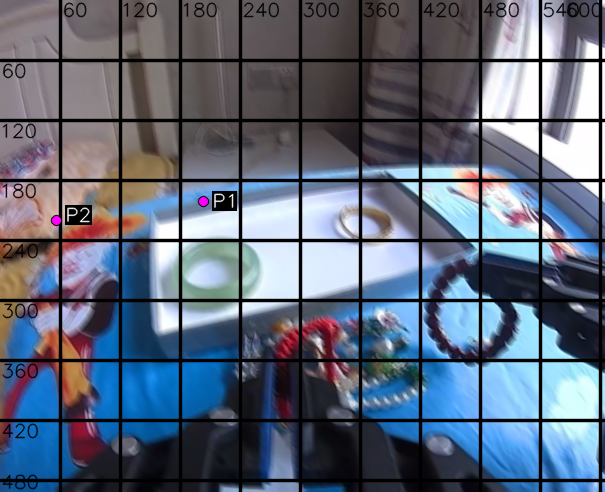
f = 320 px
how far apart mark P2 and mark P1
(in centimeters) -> Approximately 51.5 cm
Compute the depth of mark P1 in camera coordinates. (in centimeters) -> Approximately 33.0 cm
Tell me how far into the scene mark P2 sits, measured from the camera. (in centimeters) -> Approximately 57.0 cm
